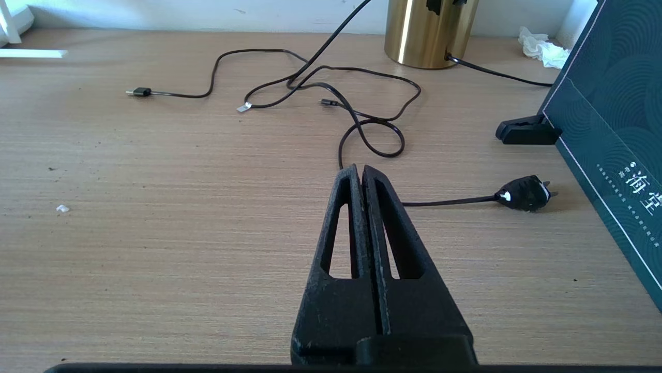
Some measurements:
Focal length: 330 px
From the camera, how far is the spot at (106, 197)? Give it in cm. Roughly 31.9 cm from the viewpoint.
What distance is there between the spot at (519, 167) and the dark box near (610, 130)? Give it in cm. The distance is about 8.2 cm.
Depth of the dark box near (610, 130) from the viewer? Give it in cm. Somewhere near 30.3 cm.
Estimate depth: the spot at (557, 69). Give it in cm. 49.6 cm, roughly.
